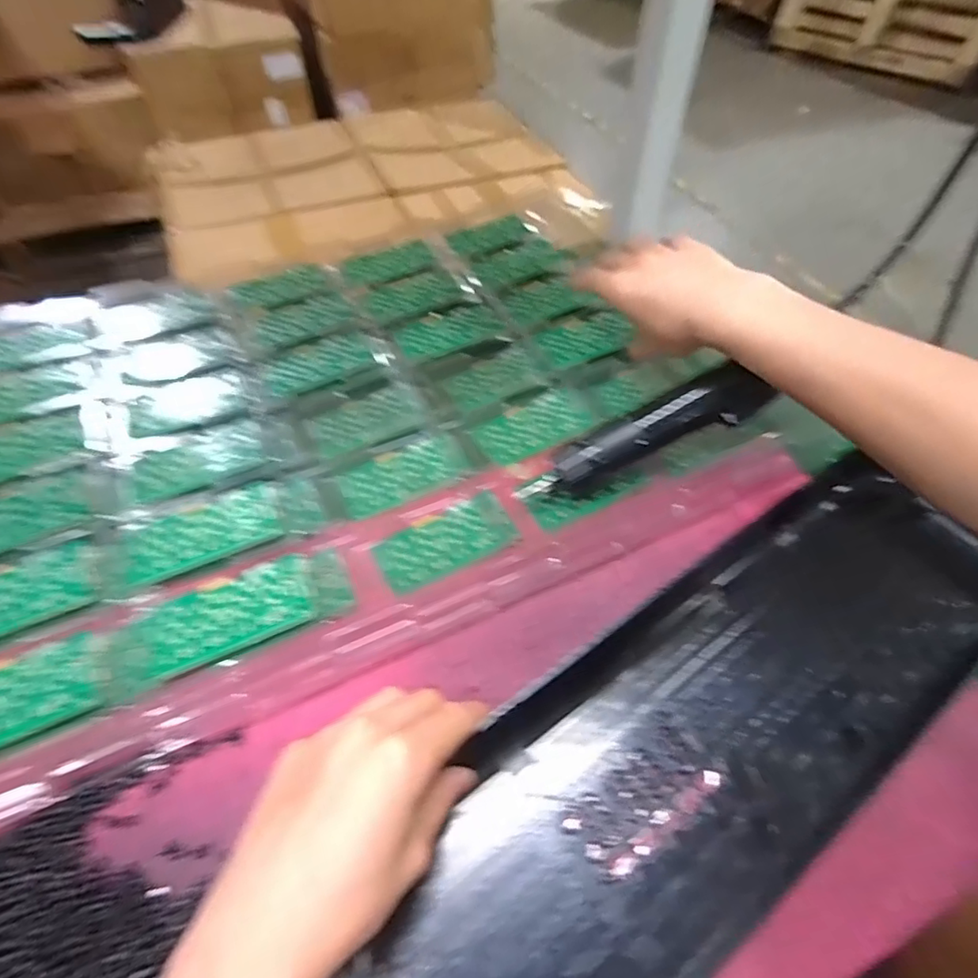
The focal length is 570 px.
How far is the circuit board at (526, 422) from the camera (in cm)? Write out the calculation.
Edges: (482, 454), (586, 403)
Physical size: about 9.4 cm
Apparent size = sqrt((586 - 482)^2 + (454 - 403)^2) = 116 px
Depth = focal length * physical size / apparent size = 570 * 9.4 / 116 = 46.2 cm
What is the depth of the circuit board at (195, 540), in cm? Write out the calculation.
Edges: (126, 563), (281, 506)
Physical size: about 11.1 cm
Apparent size = sqrt((281 - 126)^2 + (563 - 506)^2) = 165 px
Depth = focal length * physical size / apparent size = 570 * 11.1 / 165 = 38.3 cm
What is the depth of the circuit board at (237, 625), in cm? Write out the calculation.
Edges: (142, 652), (311, 584)
Physical size: about 11.0 cm
Apparent size = sqrt((311 - 142)^2 + (652 - 584)^2) = 182 px
Depth = focal length * physical size / apparent size = 570 * 11.0 / 182 = 34.5 cm
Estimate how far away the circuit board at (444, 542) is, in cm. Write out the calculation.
Edges: (380, 572), (506, 513)
Physical size: about 9.6 cm
Apparent size = sqrt((506 - 380)^2 + (572 - 513)^2) = 139 px
Depth = focal length * physical size / apparent size = 570 * 9.6 / 139 = 39.4 cm
